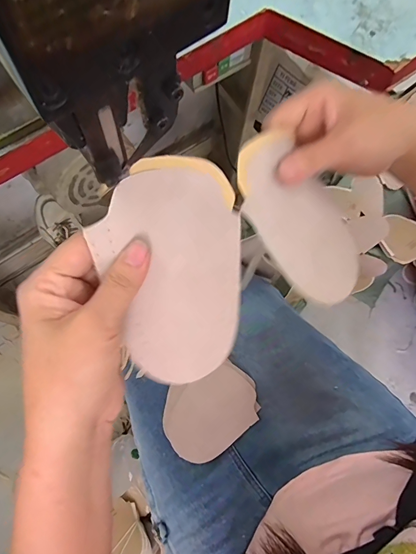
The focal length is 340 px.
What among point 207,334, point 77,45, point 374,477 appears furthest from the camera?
point 374,477

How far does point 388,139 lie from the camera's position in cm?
24.9

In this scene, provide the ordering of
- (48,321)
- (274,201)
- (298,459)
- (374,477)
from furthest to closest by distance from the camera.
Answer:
(298,459), (374,477), (274,201), (48,321)

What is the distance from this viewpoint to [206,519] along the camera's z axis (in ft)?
1.215

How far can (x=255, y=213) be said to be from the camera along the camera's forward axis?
0.231 metres

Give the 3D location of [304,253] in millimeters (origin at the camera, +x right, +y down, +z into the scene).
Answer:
(66, -15, 242)

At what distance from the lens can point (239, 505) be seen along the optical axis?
14.83 inches

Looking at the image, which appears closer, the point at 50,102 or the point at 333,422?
the point at 50,102

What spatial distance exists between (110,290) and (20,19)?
0.111m

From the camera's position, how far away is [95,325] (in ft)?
0.521

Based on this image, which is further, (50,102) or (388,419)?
(388,419)

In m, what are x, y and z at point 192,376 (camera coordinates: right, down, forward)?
(-0.010, 0.063, 0.210)

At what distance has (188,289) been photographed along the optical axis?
0.209 m

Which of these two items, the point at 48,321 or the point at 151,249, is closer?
the point at 48,321

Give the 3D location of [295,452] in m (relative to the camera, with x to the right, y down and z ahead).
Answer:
(0.105, 0.214, 0.404)

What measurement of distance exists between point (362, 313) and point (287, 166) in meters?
0.958

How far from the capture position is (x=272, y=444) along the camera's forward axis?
412 mm

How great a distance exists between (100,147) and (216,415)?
14.02 inches

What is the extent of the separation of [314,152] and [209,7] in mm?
145

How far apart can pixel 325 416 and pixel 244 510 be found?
0.486 feet

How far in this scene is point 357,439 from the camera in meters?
0.400

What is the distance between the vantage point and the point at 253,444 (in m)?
0.413

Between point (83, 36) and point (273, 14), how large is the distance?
417mm
